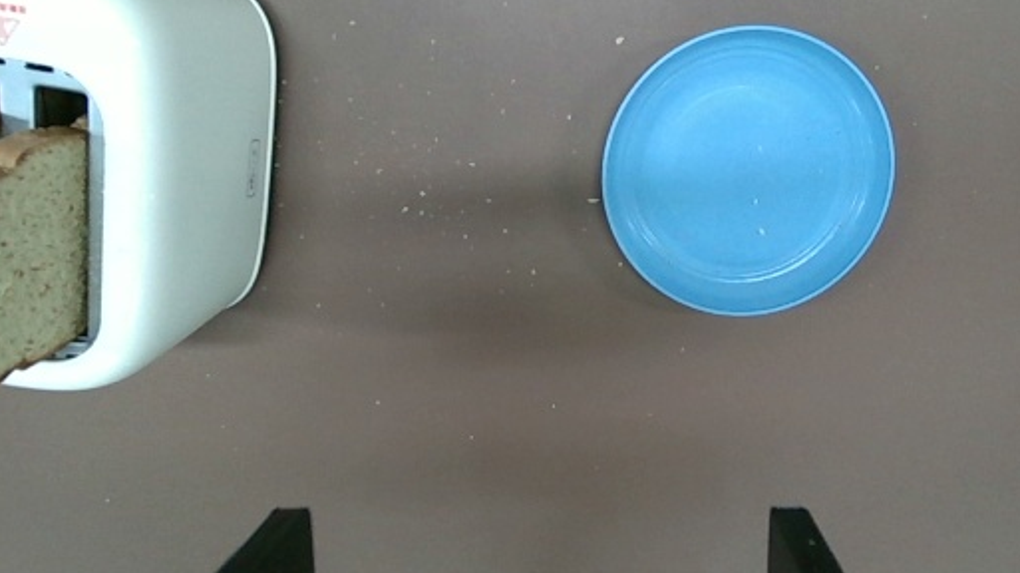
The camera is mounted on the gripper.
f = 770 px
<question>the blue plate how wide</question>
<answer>20.1 centimeters.</answer>
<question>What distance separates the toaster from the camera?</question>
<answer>38.5 centimeters.</answer>
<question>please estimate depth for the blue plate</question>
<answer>53.7 centimeters.</answer>
